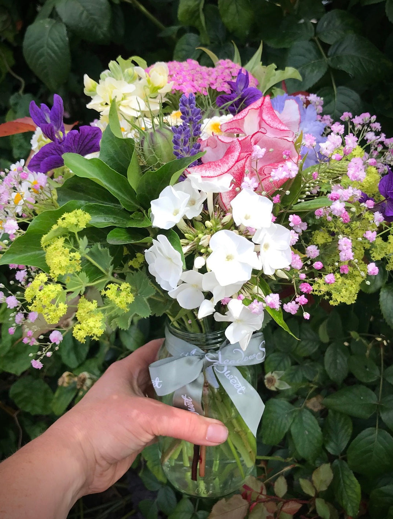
* **camera-to-grey ribbon distance:** 44.3 cm
* **d(the glass jar located at [216, 458], the grey ribbon located at [215, 370]):** 8.5 cm
* **measured depth of the spot at [334, 32]:** 53.3 cm
* **distance from camera to the glass jar:** 47.3 cm
* **nearer item, the spot at [90, 421] vs the spot at [375, 347]:** the spot at [90, 421]
* **distance camera to the spot at [187, 368]:** 44.0 cm
